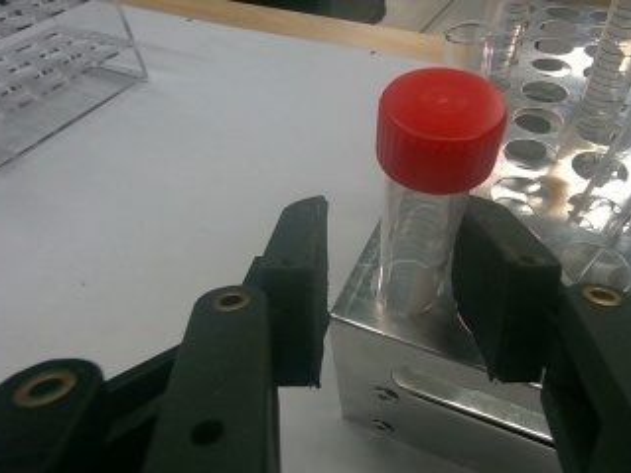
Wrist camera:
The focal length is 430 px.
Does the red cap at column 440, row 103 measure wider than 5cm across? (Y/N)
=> N
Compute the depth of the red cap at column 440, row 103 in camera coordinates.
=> 6.7cm
